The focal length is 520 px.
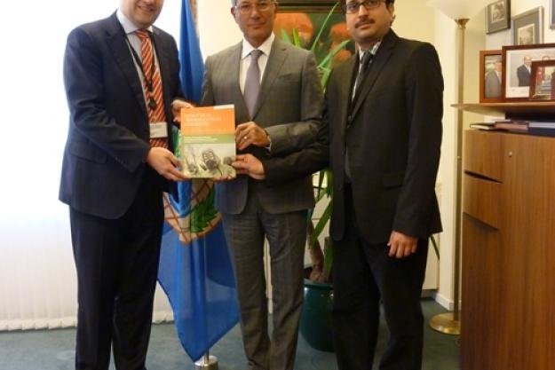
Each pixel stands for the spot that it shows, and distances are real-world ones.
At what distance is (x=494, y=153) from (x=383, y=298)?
66 centimetres

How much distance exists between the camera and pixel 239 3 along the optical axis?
1.92 meters

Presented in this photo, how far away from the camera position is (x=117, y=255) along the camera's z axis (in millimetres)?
2002

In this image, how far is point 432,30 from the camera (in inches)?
131

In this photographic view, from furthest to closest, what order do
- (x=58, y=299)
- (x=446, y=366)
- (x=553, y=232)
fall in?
(x=58, y=299)
(x=446, y=366)
(x=553, y=232)

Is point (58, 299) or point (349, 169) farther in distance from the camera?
point (58, 299)

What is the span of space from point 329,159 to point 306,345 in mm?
1221

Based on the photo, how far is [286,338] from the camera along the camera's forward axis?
6.80 ft

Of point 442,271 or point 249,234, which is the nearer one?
point 249,234

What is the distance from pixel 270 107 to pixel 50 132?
152 cm

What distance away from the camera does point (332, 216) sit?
198 centimetres

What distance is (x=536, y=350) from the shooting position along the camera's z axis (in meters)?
1.64

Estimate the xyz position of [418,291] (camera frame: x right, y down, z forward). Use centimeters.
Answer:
(50, 38, 186)

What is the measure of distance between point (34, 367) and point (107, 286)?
0.93 metres

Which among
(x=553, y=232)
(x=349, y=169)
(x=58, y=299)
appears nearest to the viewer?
(x=553, y=232)

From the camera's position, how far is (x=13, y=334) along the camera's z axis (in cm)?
299

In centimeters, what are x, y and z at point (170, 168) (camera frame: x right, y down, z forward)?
(-39, -6, 189)

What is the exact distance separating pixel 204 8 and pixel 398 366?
7.44 feet

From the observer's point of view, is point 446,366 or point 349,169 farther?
point 446,366

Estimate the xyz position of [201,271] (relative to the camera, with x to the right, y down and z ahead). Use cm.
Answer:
(-35, 40, 243)

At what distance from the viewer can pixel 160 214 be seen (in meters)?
2.12

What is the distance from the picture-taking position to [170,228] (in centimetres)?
244

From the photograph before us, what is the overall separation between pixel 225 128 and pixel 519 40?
5.09 ft
